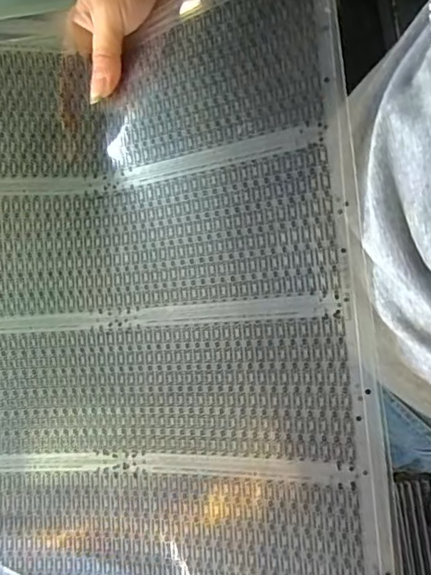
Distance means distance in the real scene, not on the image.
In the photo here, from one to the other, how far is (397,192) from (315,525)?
206 millimetres

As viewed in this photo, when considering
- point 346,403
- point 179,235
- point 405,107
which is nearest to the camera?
point 405,107

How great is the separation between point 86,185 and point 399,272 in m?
0.236

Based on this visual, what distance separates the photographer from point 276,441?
35.2 cm

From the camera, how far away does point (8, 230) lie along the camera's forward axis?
397 millimetres

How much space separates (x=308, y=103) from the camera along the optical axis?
333 millimetres

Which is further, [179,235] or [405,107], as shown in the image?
[179,235]

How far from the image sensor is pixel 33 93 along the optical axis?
1.287ft

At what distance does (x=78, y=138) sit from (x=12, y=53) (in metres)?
0.073

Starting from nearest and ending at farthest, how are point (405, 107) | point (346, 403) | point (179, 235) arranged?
1. point (405, 107)
2. point (346, 403)
3. point (179, 235)

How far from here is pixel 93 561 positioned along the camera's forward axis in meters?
0.383

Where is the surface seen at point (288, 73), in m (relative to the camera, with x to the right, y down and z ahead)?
(0.043, -0.131, 0.338)

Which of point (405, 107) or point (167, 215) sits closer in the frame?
point (405, 107)

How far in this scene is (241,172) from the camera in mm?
358

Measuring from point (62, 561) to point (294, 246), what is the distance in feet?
0.919

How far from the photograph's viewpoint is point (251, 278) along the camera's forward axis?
0.358 metres

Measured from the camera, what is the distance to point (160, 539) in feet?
1.231

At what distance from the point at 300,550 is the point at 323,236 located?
0.197m

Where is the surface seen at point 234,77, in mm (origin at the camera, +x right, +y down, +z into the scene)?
(11, -136, 354)

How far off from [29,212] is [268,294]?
0.191m

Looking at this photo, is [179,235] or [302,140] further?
[179,235]

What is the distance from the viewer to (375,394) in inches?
12.90

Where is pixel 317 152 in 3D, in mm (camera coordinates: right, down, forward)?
(60, -81, 333)
